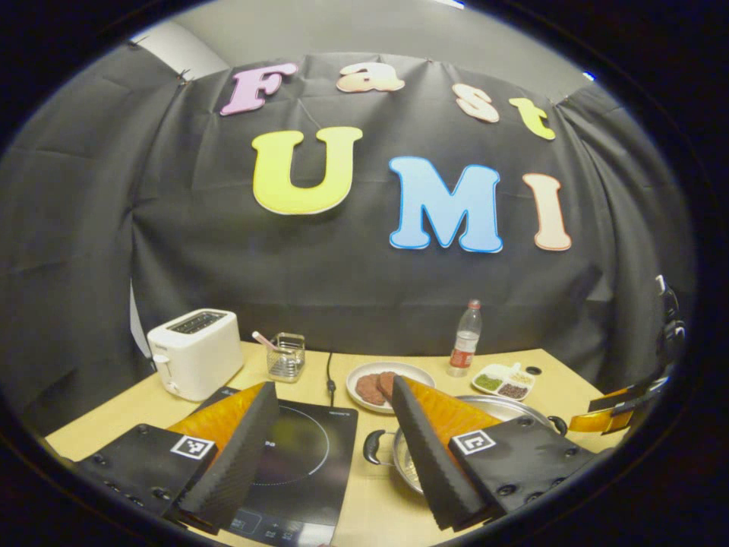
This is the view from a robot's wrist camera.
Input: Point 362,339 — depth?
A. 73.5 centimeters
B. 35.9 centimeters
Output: A
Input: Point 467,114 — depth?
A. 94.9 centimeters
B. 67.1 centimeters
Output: B
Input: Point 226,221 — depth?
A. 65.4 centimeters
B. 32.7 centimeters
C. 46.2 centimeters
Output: A
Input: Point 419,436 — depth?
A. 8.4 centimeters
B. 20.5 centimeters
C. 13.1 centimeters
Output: A
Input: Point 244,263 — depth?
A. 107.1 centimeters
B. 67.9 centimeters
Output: B
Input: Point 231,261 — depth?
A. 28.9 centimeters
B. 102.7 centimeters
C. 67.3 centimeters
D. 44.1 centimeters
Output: C
